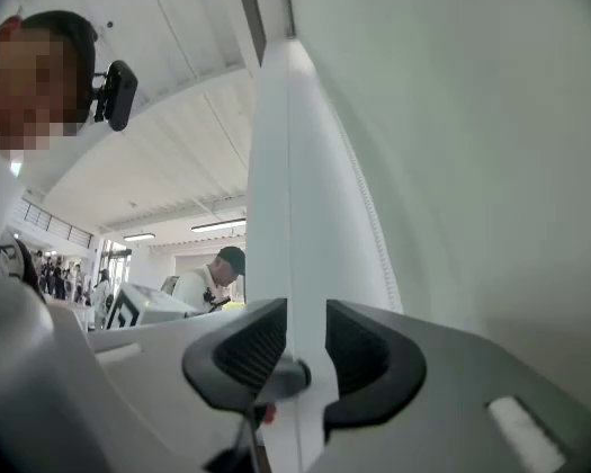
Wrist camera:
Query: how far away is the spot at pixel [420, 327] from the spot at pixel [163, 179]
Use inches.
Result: 123.7 inches
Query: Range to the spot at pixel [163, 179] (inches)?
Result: 86.5 inches
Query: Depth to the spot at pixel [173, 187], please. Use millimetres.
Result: 2421 millimetres
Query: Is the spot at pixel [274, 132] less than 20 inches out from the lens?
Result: Yep
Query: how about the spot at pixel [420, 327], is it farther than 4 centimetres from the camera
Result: Yep
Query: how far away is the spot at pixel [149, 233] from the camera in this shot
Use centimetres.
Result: 341.3 centimetres
